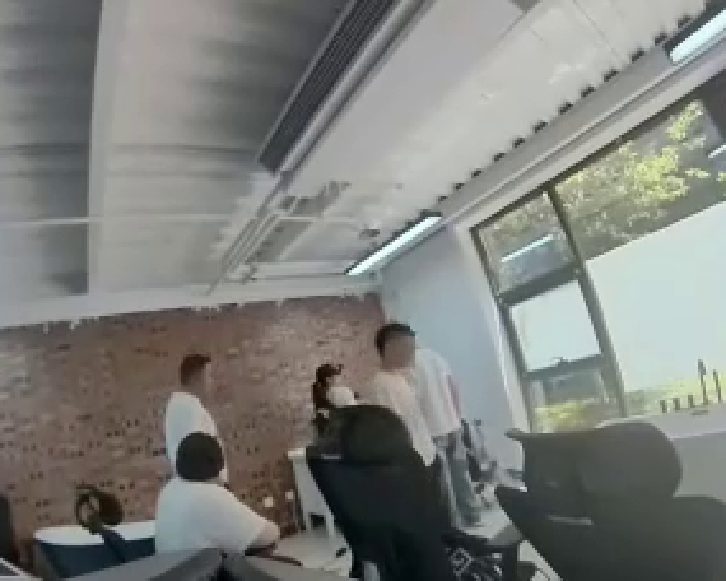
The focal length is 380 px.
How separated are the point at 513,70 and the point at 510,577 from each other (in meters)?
4.511

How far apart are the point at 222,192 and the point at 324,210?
51.82 inches

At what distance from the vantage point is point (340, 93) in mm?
2975

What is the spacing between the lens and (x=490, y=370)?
6615 millimetres

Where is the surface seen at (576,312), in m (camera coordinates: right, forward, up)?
(3.245, 6.012, -0.244)

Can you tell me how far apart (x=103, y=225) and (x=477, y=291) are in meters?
5.700

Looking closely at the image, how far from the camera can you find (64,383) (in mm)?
3996

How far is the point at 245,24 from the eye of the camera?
255.8 cm

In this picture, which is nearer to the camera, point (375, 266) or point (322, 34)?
point (322, 34)

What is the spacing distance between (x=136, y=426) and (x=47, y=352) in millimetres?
1664

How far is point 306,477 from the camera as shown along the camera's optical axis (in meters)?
5.443

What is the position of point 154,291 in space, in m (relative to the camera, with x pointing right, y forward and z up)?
(-3.144, 5.368, 0.057)

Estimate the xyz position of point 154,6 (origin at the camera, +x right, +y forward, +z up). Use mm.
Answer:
(-1187, 2085, 1958)

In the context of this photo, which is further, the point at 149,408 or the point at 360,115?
the point at 149,408

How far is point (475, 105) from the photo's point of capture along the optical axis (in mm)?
4603

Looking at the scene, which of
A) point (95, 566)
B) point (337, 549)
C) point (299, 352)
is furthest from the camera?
point (299, 352)

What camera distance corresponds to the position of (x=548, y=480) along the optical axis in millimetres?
1131

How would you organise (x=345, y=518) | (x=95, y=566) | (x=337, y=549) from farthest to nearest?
1. (x=337, y=549)
2. (x=95, y=566)
3. (x=345, y=518)

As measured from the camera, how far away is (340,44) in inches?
102.88

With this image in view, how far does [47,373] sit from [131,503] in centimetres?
217.2

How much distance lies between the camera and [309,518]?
5.383 metres

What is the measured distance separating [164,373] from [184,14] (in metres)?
4.497

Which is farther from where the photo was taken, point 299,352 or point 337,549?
point 299,352
